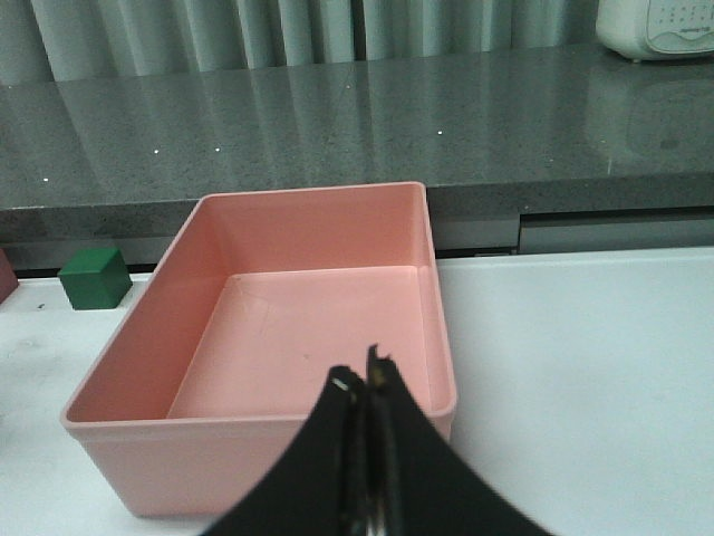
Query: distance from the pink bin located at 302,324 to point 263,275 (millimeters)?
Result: 108 mm
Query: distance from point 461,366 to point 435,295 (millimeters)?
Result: 110 mm
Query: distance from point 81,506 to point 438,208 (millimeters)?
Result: 422 mm
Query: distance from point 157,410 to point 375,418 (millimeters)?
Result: 396 mm
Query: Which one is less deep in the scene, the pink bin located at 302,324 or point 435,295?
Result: Point 435,295
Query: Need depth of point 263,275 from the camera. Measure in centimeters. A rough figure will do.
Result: 63 cm
